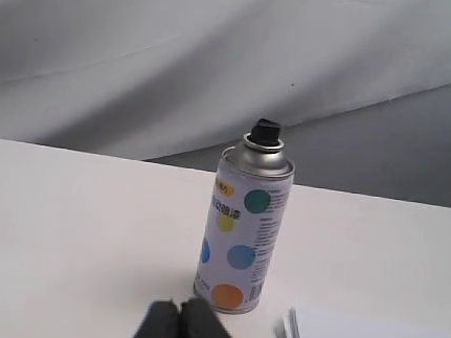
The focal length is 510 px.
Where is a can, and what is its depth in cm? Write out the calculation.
Position in the image: (242, 241)
Endpoints: (210, 206), (280, 226)
Apparent size = sqrt((280 - 210)^2 + (226 - 206)^2) = 73 px
True size ≈ 5.6 cm
Depth = focal length * true size / apparent size = 510 * 5.6 / 73 = 39.1 cm
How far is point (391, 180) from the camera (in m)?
0.992
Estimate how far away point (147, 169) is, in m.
0.673
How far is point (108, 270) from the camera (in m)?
0.468
